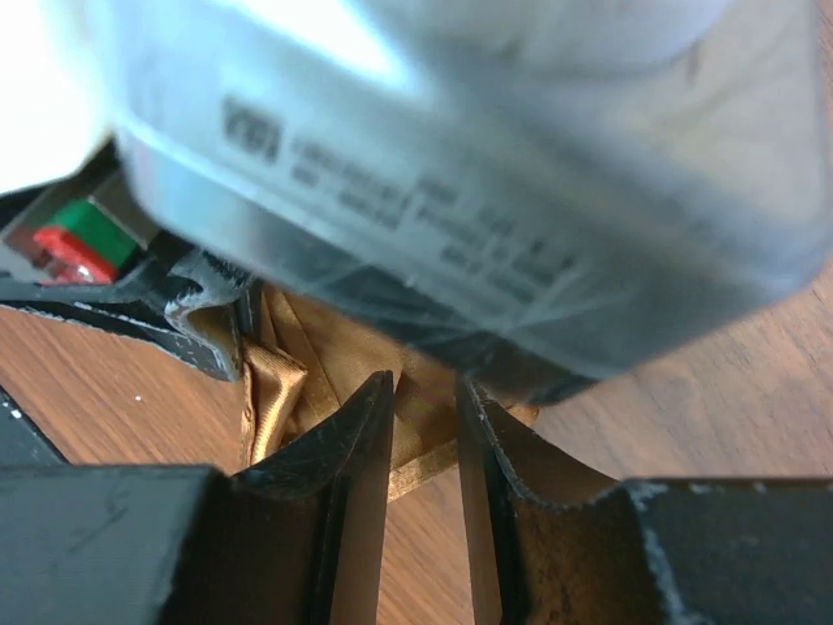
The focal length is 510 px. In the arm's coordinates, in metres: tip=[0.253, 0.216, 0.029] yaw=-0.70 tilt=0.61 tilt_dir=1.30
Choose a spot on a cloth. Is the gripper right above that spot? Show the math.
Cloth: pixel (314, 354)
Where the gripper would land: (436, 361)
Offset right in the image ≈ -0.044 m
Offset up in the image ≈ -0.003 m
Image right, in the arm's axes = (cos(yaw), sin(yaw)) = (cos(-0.70), sin(-0.70)) = (0.765, -0.644)
Image up, in the arm's axes = (-sin(yaw), cos(yaw)) = (0.644, 0.765)
Move = offset right × image right + offset up × image up = -0.044 × (0.765, -0.644) + (-0.003) × (0.644, 0.765) = (-0.036, 0.026) m
Goal = tip + move = (0.253, 0.216) + (-0.036, 0.026) = (0.217, 0.242) m
Length of the move = √((-0.036)² + 0.026²) = 0.044 m
Lined up (within 0.02 m)? 0.044 ≥ 0.02, so no
